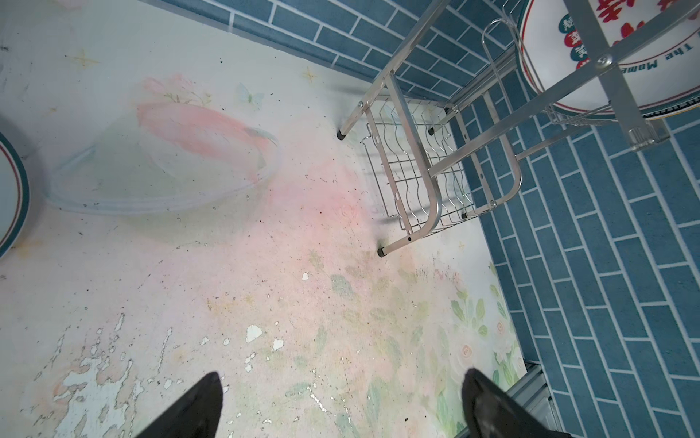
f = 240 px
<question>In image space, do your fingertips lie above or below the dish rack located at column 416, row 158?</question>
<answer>The fingertips appear below the dish rack located at column 416, row 158 in the photo.</answer>
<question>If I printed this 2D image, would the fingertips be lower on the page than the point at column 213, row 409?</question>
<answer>No.</answer>
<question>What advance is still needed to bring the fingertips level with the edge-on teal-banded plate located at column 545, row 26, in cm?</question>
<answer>Around 26.9 centimeters to go.</answer>
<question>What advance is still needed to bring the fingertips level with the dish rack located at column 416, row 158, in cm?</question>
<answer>Around 28.3 centimeters to go.</answer>
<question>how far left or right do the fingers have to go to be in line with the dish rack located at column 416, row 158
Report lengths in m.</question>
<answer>For the dish rack located at column 416, row 158: 0.103 meters to the right.</answer>
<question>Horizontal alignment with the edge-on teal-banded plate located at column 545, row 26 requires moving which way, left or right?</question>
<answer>That's right.</answer>
